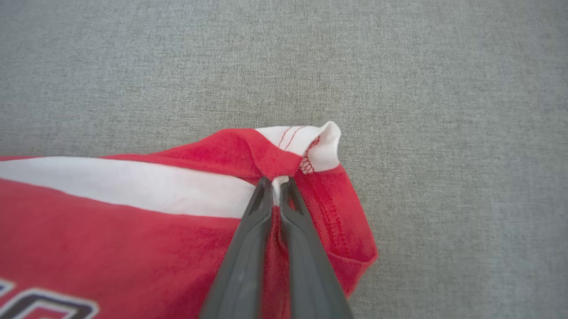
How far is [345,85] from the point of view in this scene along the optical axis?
112mm

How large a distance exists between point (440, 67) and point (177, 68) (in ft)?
0.46

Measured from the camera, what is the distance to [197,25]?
0.415ft

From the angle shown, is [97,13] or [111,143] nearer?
[111,143]

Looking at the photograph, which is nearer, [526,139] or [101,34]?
[526,139]

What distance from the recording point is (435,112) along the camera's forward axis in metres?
0.11

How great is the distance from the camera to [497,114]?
0.344 feet

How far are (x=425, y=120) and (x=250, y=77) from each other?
91 millimetres

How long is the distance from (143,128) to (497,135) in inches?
7.07

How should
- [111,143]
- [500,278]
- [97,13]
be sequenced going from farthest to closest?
1. [97,13]
2. [111,143]
3. [500,278]

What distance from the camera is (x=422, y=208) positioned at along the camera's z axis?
99mm

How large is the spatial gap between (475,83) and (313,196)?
0.10 meters

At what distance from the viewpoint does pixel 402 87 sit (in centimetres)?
11.0

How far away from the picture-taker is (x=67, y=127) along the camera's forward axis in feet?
0.38

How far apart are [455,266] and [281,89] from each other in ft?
0.38

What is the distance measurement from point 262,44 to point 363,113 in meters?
0.07

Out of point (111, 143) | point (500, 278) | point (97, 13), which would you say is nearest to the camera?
point (500, 278)

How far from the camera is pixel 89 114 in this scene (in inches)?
4.64

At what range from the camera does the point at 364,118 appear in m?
0.11

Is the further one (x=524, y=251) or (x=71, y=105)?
(x=71, y=105)

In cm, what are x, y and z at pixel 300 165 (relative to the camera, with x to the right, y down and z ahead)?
(0.8, 0.4, 9.7)

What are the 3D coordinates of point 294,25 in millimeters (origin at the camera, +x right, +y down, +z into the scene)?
(6, -75, 122)

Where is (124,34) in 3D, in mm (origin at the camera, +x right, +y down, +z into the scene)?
(-97, -75, 129)
